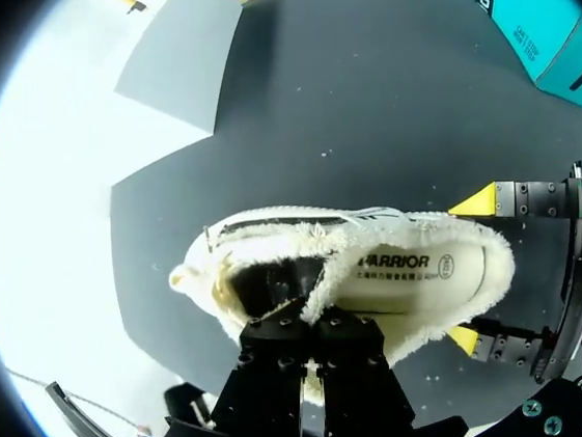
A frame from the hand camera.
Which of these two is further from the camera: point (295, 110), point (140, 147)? point (140, 147)
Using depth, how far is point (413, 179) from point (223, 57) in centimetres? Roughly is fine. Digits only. 29
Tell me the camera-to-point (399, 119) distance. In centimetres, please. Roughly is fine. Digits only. 16
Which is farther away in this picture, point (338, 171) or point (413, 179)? point (338, 171)
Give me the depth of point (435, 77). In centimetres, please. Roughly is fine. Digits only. 14
